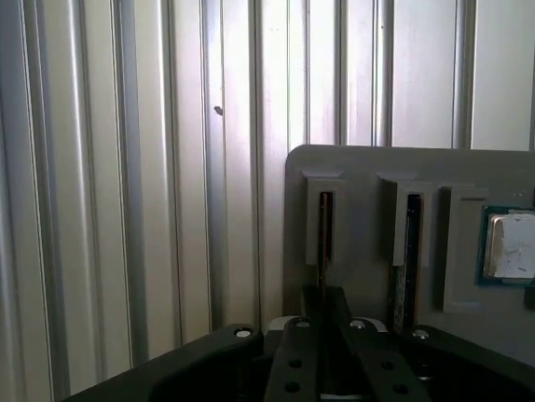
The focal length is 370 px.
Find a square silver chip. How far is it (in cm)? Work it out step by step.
Location: (521, 237)
Opposite edges: (516, 281), (524, 211)
Apparent span = sqrt((524 - 516)^2 + (281 - 211)^2) = 70 px
Actual span ≈ 3.2 cm
Depth = focal length * actual span / apparent span = 370 * 3.2 / 70 = 16.9 cm
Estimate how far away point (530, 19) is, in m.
0.172
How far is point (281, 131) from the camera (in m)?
0.173
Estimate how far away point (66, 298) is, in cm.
17.6
